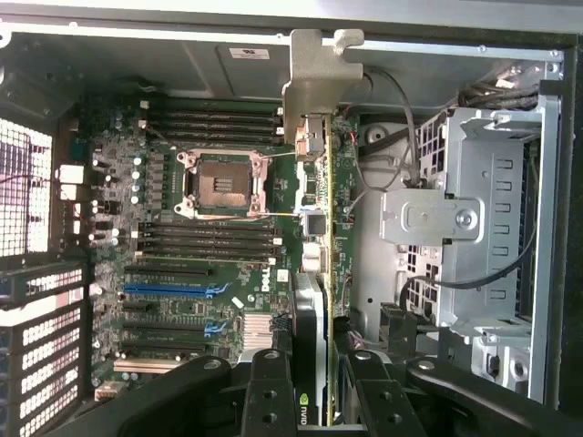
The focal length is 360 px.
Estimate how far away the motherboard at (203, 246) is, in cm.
39.0
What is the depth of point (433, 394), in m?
0.094
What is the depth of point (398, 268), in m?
0.406
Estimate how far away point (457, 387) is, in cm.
8.9
